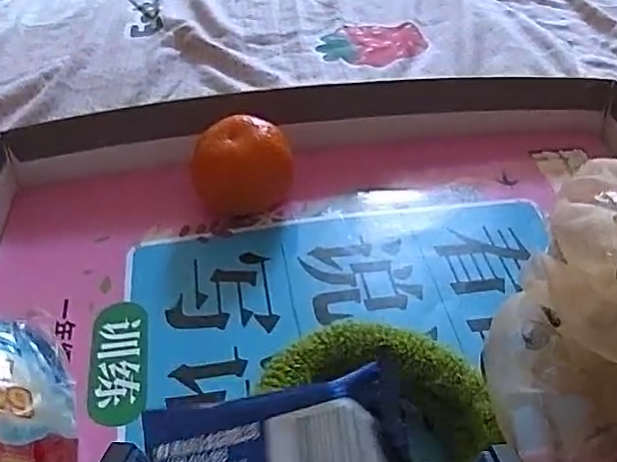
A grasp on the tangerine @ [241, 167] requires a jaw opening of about 0.04m.
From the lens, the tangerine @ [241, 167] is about 0.23m away.
